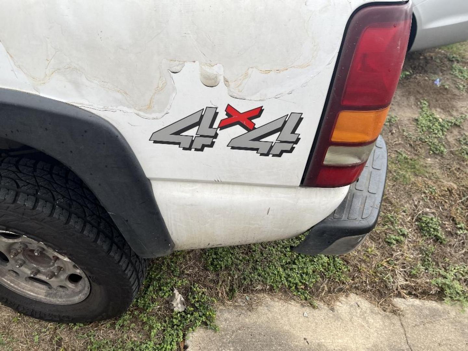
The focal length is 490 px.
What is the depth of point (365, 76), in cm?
110.8
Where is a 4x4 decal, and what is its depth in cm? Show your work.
Pixel: (236, 142)
Edges: (155, 132), (298, 134)
Size in pixels = sqrt((298 - 155)^2 + (134 - 132)^2) = 143 px
Physical size: about 34.4 cm
Distance from the camera = focal length * physical size / size in pixels = 490 * 34.4 / 143 = 117.9 cm
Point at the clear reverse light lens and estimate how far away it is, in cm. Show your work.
Pixel: (347, 155)
Edges: (323, 160), (371, 151)
Size in pixels = sqrt((371 - 323)^2 + (160 - 151)^2) = 49 px
Physical size: about 12.4 cm
Distance from the camera = focal length * physical size / size in pixels = 490 * 12.4 / 49 = 124.0 cm
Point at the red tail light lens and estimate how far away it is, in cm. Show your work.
Pixel: (359, 93)
Edges: (325, 186), (392, 5)
Size in pixels = sqrt((392 - 325)^2 + (186 - 5)^2) = 193 px
Physical size: about 44.4 cm
Distance from the camera = focal length * physical size / size in pixels = 490 * 44.4 / 193 = 112.7 cm
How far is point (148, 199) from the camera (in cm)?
127.9
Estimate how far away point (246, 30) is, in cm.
105.2
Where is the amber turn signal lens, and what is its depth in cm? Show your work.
Pixel: (359, 126)
Edges: (331, 134), (386, 117)
Size in pixels = sqrt((386 - 331)^2 + (134 - 117)^2) = 58 px
Physical size: about 13.8 cm
Distance from the camera = focal length * physical size / size in pixels = 490 * 13.8 / 58 = 116.6 cm
